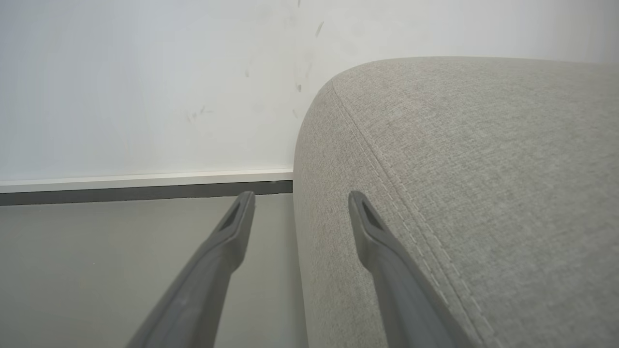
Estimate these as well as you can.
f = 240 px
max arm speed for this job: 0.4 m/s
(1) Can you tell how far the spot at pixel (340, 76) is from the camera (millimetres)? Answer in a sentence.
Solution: It's roughly 251 millimetres from the lens.
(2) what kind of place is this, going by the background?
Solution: indoors, by a scuffed white wall
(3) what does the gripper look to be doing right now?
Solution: The open, empty gripper is near a padded fabric piece, but the exact task isn't clear.
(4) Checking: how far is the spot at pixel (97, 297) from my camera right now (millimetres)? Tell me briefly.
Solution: Roughly 377 millimetres from the viewpoint.
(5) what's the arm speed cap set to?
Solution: 0.4 m/s
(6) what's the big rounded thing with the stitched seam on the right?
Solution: It looks like a piece of upholstered furniture, maybe a seat or sofa part, in grey fabric.
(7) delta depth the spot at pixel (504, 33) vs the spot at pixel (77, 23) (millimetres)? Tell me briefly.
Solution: 72 millimetres farther.
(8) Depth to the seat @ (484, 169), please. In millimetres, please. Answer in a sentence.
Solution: The seat @ (484, 169) sits about 107 millimetres away.
